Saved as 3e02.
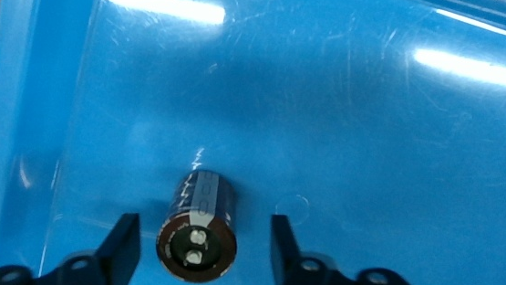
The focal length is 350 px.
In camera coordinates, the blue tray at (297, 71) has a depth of 160 mm.
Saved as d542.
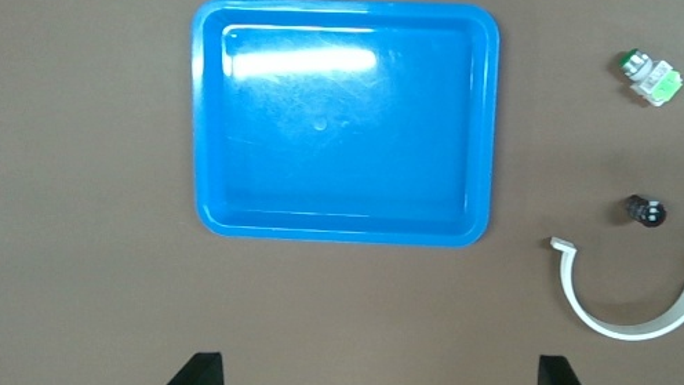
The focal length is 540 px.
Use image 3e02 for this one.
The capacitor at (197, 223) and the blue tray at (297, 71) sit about 78 mm from each other.
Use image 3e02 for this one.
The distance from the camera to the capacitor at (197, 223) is 133 mm.
